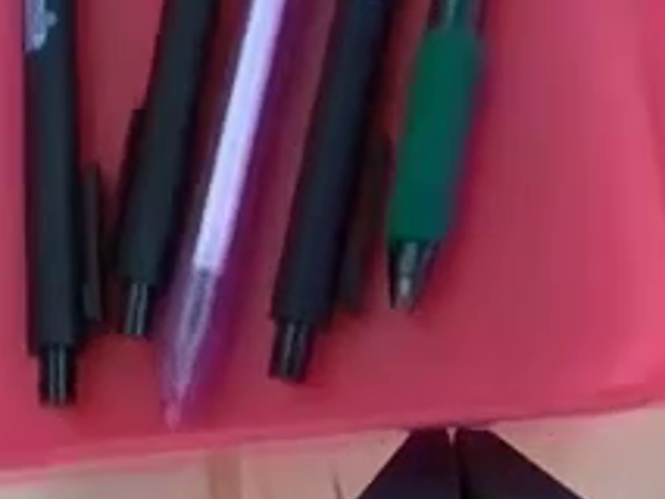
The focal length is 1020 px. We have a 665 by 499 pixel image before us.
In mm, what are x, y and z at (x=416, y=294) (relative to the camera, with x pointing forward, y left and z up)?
(160, -13, -7)

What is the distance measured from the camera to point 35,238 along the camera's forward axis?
174mm

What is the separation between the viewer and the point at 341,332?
164 mm

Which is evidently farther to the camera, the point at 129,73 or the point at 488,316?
the point at 129,73

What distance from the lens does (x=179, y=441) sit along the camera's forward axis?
0.165m

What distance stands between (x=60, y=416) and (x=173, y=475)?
23mm

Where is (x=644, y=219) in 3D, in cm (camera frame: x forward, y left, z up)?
(15.4, -4.8, 0.4)

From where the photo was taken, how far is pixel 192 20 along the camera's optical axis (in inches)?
6.96

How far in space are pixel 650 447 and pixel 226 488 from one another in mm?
67

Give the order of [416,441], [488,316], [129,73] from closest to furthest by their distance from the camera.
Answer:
1. [416,441]
2. [488,316]
3. [129,73]

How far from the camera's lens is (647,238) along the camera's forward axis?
153 millimetres

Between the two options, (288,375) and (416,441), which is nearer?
(416,441)

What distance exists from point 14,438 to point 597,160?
10.8 centimetres

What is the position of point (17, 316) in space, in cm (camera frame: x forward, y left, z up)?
(18.0, 5.6, -1.2)

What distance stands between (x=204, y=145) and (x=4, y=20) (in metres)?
0.053

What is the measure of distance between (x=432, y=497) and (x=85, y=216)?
0.109m

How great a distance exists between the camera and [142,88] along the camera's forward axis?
18.5 cm

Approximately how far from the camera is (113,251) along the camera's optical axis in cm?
17.3

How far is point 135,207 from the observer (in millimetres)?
170

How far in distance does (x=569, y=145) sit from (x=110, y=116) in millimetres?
82

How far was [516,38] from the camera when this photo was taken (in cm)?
16.8

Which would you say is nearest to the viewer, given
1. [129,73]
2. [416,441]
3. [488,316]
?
[416,441]
